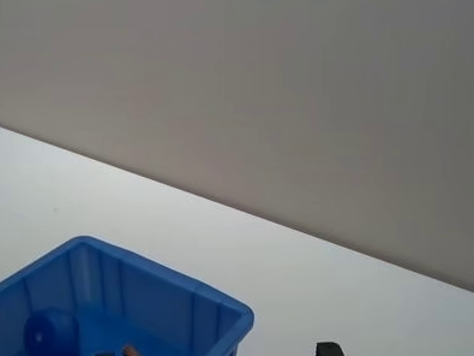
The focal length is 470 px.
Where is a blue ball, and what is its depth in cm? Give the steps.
Location: (51, 338)
Endpoints: (23, 341), (78, 341)
Apparent span = 78 - 23 = 55 px
True span: about 4.2 cm
Distance from the camera = focal length * true span / apparent span = 470 * 4.2 / 55 = 35.9 cm
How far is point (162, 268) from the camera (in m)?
0.385
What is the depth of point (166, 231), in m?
0.560
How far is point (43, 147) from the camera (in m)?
0.744
